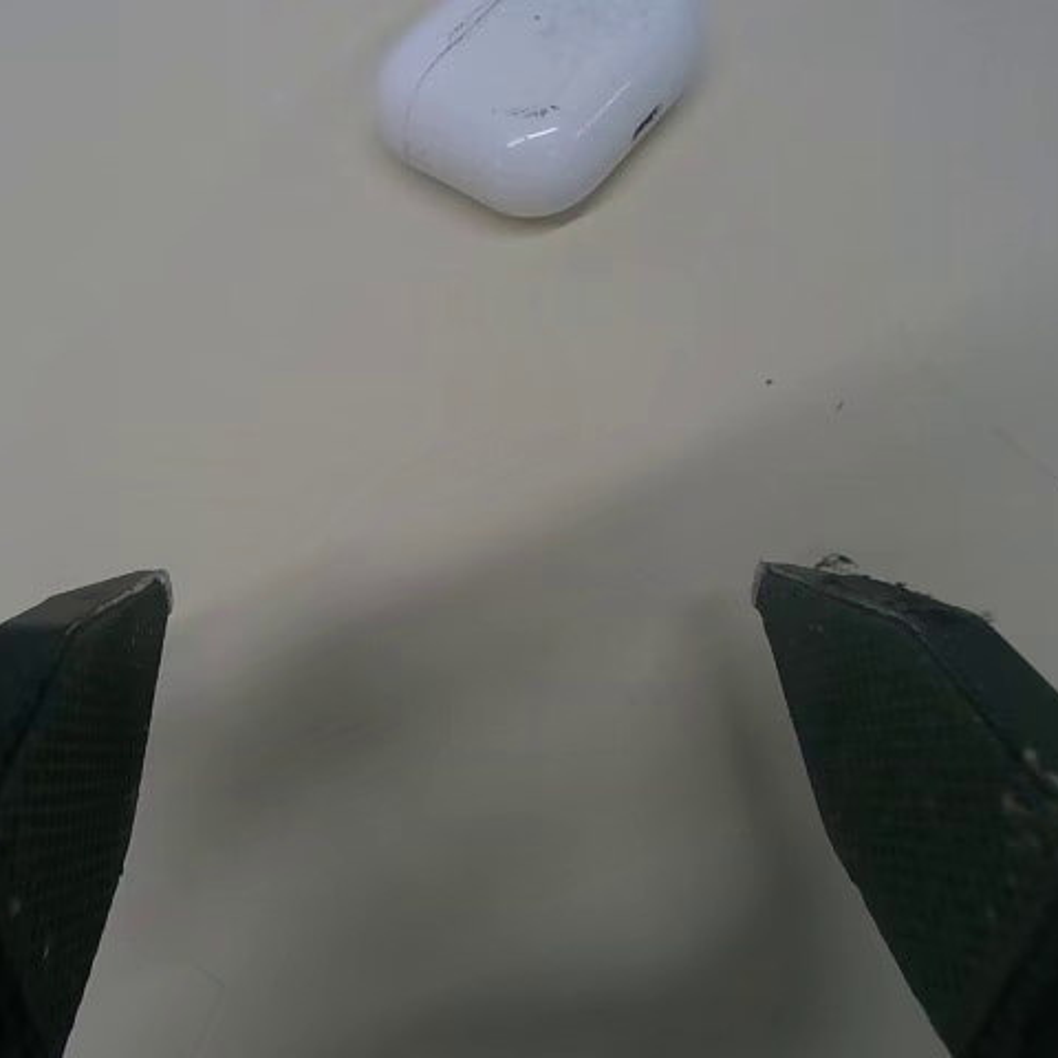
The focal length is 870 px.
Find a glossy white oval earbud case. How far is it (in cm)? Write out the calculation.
Pixel: (516, 100)
Edge pixels: (380, 109), (666, 109)
Size in the image = 666 - 380 = 286 px
True size ≈ 4.6 cm
Depth = focal length × true size / size in the image = 870 × 4.6 / 286 = 14.0 cm
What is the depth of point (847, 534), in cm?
11.5
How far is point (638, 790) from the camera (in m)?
0.104
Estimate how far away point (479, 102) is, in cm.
13.5
